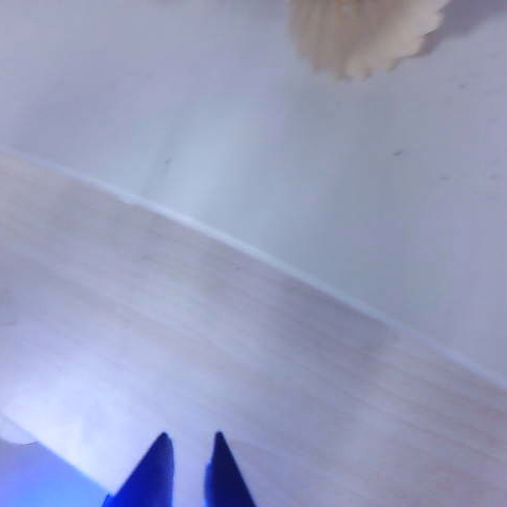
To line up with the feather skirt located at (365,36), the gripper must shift right.
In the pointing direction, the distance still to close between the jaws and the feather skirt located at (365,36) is 17.5 cm.
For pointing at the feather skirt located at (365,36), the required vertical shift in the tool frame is up.
